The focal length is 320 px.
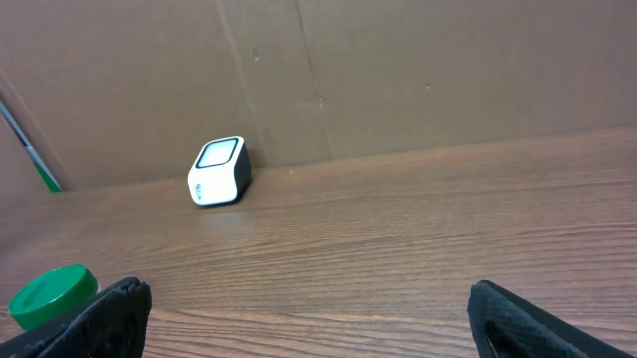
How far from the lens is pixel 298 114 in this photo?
2.101 feet

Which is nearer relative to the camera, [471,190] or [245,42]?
[471,190]

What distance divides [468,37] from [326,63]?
23.5 cm

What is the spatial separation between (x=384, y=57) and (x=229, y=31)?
288 millimetres

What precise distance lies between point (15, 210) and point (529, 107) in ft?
3.965

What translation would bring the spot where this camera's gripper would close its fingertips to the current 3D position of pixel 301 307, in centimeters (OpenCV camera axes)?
(-1.5, 9.9, 23.8)

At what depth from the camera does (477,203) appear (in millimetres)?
425

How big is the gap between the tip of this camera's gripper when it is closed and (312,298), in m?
0.263

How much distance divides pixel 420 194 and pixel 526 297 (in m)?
0.211

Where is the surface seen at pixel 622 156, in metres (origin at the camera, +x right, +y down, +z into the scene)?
(0.429, -0.029, 0.447)

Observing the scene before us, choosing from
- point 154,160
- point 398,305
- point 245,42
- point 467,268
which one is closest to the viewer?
point 398,305

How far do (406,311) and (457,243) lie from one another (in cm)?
11.4

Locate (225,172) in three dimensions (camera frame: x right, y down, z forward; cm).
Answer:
(-15.7, -0.9, 56.4)

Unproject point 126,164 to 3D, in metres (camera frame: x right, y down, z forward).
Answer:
(-0.481, -0.033, 0.817)

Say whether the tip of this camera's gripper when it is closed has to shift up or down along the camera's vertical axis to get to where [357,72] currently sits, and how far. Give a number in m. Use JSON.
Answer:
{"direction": "up", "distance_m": 0.224}

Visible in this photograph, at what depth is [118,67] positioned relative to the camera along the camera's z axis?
0.687m

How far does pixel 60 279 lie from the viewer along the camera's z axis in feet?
1.066

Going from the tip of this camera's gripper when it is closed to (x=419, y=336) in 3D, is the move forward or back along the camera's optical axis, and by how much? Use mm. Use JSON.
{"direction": "forward", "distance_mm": 180}

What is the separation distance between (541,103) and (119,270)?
2.356ft

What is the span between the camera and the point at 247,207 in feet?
1.848

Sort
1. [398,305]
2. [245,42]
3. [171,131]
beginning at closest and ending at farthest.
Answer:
[398,305], [245,42], [171,131]

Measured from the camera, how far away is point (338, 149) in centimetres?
65.5

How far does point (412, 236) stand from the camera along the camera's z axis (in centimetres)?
39.6

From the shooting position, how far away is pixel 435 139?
603 millimetres

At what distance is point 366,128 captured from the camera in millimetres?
622

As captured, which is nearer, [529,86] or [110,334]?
[110,334]

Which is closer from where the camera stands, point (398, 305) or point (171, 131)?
point (398, 305)
